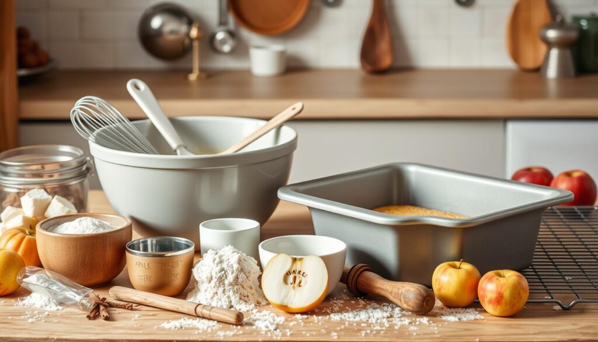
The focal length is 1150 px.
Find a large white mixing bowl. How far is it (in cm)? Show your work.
Pixel: (197, 177)
Endpoints: (105, 192), (290, 161)
Apparent size = √((290 - 105)² + (192 - 161)²) = 188 px
Real size ≈ 26.6 cm
Depth = focal length × real size / apparent size = 1150 × 26.6 / 188 = 162.7 cm
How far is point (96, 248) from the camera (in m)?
1.486
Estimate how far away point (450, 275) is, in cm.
141.5
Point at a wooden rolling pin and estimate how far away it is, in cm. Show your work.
Pixel: (176, 306)
Endpoints: (108, 291), (242, 320)
Apparent size = √((242 - 108)² + (320 - 291)²) = 137 px
Real size ≈ 16.9 cm
Depth = focal length × real size / apparent size = 1150 × 16.9 / 137 = 141.9 cm
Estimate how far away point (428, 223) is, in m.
1.432
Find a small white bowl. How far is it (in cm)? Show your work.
Pixel: (308, 248)
Endpoints: (260, 243), (344, 261)
Apparent size = √((344 - 260)² + (261 - 243)²) = 86 px
Real size ≈ 11.2 cm
Depth = focal length × real size / apparent size = 1150 × 11.2 / 86 = 149.8 cm
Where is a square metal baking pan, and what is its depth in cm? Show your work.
Pixel: (426, 235)
Endpoints: (278, 194), (567, 201)
Apparent size = √((567 - 278)² + (201 - 194)²) = 289 px
Real size ≈ 38.5 cm
Depth = focal length × real size / apparent size = 1150 × 38.5 / 289 = 153.2 cm
